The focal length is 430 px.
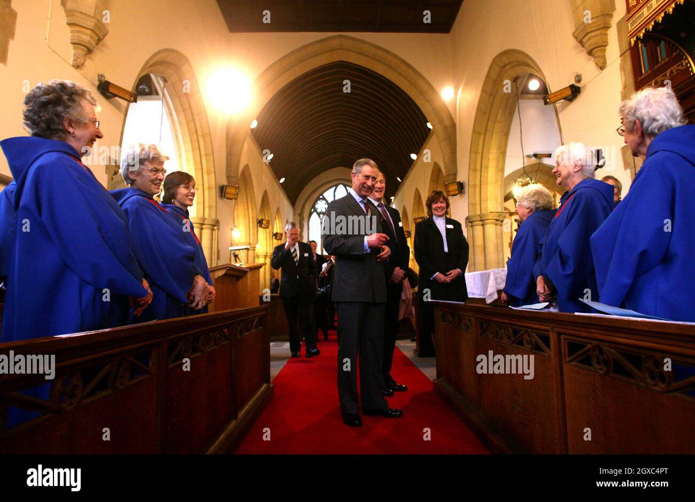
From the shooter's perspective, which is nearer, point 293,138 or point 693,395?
point 693,395

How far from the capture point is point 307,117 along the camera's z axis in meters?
13.0

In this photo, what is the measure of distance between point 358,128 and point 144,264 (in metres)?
13.6

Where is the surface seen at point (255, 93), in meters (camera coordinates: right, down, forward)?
(-1.80, -3.08, 8.41)

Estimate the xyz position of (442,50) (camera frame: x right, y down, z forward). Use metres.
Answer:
(1.91, -4.04, 8.65)

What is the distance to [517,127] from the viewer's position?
9883mm

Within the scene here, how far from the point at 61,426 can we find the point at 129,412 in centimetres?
28

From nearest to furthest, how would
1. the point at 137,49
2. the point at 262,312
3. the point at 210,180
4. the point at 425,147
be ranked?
the point at 262,312, the point at 137,49, the point at 210,180, the point at 425,147

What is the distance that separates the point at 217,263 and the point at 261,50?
432 centimetres

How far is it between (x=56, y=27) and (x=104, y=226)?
10.6 feet

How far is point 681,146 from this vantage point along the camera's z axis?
1360 millimetres

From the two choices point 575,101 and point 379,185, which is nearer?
point 379,185

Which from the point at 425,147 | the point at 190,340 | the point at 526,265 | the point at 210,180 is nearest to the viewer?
the point at 190,340

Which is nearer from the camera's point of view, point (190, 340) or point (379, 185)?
point (190, 340)

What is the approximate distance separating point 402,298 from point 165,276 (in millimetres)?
4130

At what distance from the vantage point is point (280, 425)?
2416mm

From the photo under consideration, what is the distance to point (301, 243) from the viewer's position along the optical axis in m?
5.10

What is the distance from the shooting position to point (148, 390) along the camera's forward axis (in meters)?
1.31

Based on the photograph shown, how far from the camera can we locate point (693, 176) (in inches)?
51.8

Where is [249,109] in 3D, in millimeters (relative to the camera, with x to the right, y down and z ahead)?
(-1921, -2774, 8445)

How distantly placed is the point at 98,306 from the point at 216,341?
29.0 inches

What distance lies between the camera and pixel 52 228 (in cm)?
127
